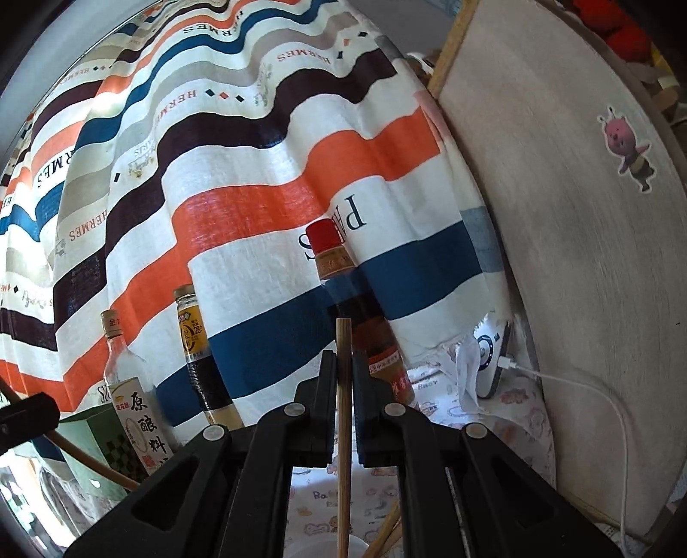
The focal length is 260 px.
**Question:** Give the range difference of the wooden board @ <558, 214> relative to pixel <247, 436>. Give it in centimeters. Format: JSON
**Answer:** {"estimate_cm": 7.4}

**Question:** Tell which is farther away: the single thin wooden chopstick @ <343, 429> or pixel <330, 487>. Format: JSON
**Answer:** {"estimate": "pixel <330, 487>"}

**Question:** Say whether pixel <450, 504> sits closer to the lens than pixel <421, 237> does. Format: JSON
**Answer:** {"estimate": true}

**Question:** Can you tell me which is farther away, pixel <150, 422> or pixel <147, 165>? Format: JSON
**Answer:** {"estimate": "pixel <147, 165>"}

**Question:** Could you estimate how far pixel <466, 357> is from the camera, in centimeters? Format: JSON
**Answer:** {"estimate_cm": 26.3}

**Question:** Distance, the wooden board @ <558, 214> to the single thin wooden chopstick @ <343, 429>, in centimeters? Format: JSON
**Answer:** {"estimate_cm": 20.6}

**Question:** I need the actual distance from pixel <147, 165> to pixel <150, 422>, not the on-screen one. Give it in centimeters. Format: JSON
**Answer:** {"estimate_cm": 36.5}

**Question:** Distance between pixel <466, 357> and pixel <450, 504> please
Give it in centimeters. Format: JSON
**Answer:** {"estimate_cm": 25.1}

